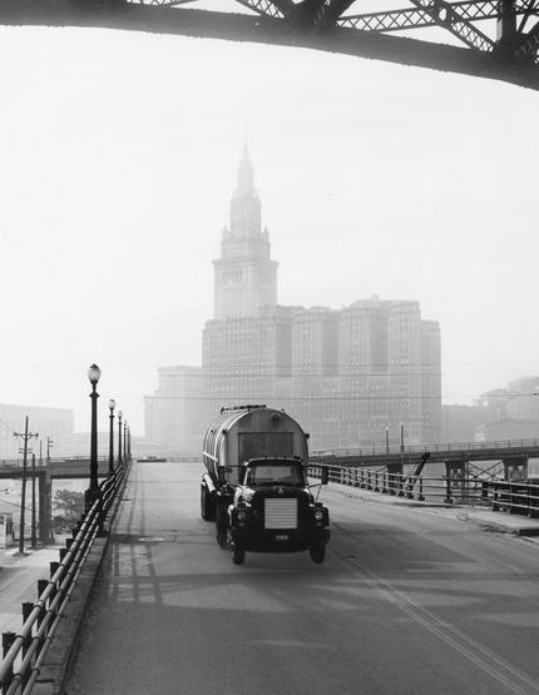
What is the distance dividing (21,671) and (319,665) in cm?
479

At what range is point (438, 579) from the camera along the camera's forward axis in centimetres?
1651

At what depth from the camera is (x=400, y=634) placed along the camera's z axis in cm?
1203

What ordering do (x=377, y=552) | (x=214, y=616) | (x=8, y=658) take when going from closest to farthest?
(x=8, y=658), (x=214, y=616), (x=377, y=552)

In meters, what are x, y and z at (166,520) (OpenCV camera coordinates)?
(-3.43, 5.73, 28.38)

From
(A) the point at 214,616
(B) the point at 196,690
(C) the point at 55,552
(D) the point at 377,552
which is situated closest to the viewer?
(B) the point at 196,690

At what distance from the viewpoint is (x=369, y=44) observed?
10.3 metres

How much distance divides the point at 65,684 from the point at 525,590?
9.09 metres

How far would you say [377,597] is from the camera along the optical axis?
1469cm

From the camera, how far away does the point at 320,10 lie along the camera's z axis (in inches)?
392

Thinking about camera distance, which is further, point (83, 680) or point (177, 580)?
point (177, 580)

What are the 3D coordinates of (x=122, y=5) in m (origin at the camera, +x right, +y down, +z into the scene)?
(-1.63, -3.78, 9.45)

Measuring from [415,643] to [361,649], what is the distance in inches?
32.9

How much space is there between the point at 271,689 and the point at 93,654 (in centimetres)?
282

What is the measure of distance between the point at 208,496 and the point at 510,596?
13.5m

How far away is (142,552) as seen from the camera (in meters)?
20.4

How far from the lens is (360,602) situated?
1430cm

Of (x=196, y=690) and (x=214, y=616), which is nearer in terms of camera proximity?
(x=196, y=690)

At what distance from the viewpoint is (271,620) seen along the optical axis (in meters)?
12.9

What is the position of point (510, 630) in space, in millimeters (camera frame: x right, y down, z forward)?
(3456, 4058, 12254)

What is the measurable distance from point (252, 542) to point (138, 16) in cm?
1123

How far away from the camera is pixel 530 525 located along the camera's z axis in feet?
79.5
